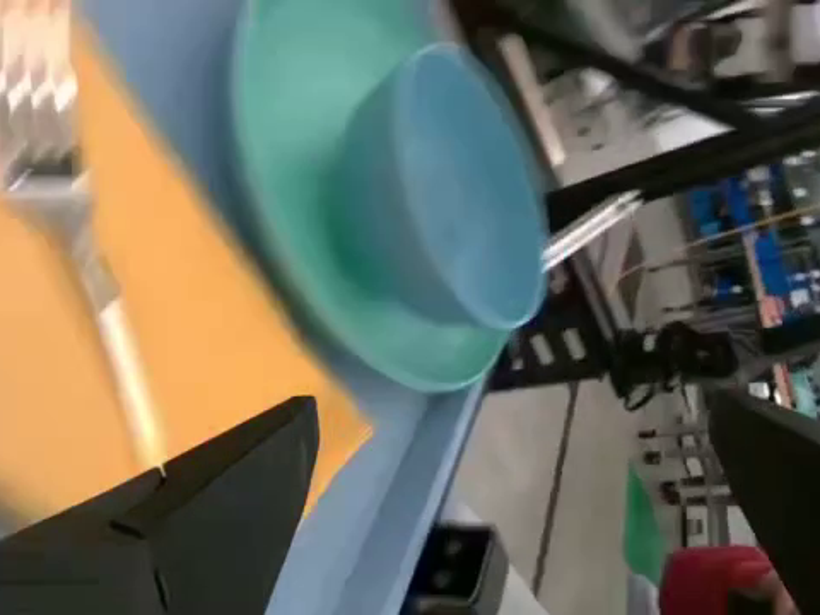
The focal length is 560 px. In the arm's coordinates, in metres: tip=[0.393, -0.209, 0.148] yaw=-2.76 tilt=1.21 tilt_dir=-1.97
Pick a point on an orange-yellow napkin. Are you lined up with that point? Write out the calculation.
Orange-yellow napkin: at (16, 419)
Where the gripper would land if it went straight down: (87, 455)
Error right in the image ≈ -0.022 m
Error up in the image ≈ 0.008 m
Image right, in the arm's axes = (cos(yaw), sin(yaw)) = (cos(-2.76), sin(-2.76)) = (-0.928, -0.372)
Image up, in the arm's axes = (-sin(yaw), cos(yaw)) = (0.372, -0.928)
Move = error right · image right + error up · image up = -0.022 · (-0.928, -0.372) + 0.008 · (0.372, -0.928) = (0.023, 0.001) m
New position = tip + move = (0.393, -0.209) + (0.023, 0.001) = (0.416, -0.208) m
Distance to move = √(0.023² + 0.001²) = 0.023 m
Lined up (within 0.02 m)? 0.023 ≥ 0.02, so no
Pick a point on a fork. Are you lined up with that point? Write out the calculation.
Fork: at (28, 84)
Where the gripper would land if it went straight down: (87, 455)
Error right in the image ≈ -0.046 m
Error up in the image ≈ 0.112 m
Image right, in the arm's axes = (cos(yaw), sin(yaw)) = (cos(-2.76), sin(-2.76)) = (-0.928, -0.372)
Image up, in the arm's axes = (-sin(yaw), cos(yaw)) = (0.372, -0.928)
Move = error right · image right + error up · image up = -0.046 · (-0.928, -0.372) + 0.112 · (0.372, -0.928) = (0.084, -0.087) m
New position = tip + move = (0.393, -0.209) + (0.084, -0.087) = (0.477, -0.296) m
Distance to move = √(0.084² + (-0.087)²) = 0.121 m
Lined up (within 0.02 m)? 0.121 ≥ 0.02, so no
